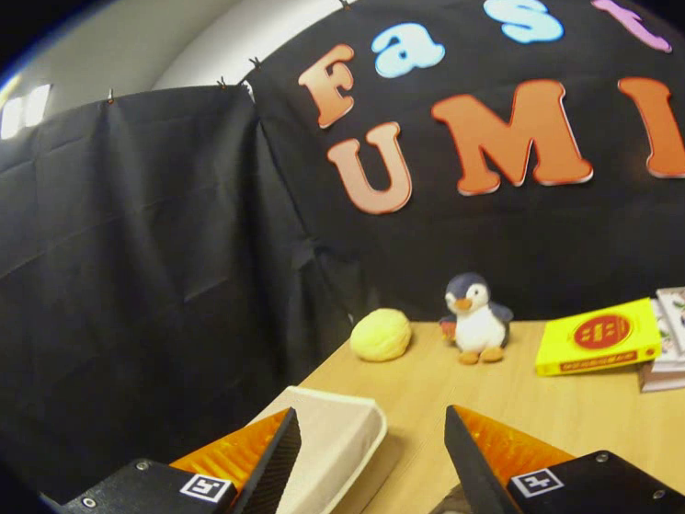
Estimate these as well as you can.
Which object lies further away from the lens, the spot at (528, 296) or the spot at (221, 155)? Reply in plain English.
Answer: Between the spot at (528, 296) and the spot at (221, 155), the one lying at greater depth is the spot at (221, 155).
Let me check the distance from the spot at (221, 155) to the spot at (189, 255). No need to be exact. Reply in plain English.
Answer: The 3D distance between the spot at (221, 155) and the spot at (189, 255) comes to 502 millimeters.
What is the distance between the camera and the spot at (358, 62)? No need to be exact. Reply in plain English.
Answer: The depth at the spot at (358, 62) is 819 millimeters.
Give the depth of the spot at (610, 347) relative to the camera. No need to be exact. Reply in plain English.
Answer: Looking through the camera, the spot at (610, 347) is about 369 millimeters away.
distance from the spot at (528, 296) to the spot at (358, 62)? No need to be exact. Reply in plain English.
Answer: Taking depth into account, the spot at (528, 296) and the spot at (358, 62) are 1013 millimeters apart.
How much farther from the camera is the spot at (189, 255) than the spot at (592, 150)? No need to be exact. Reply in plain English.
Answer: With the spot at (592, 150) set to zero depth, the spot at (189, 255) sits at 509 millimeters.
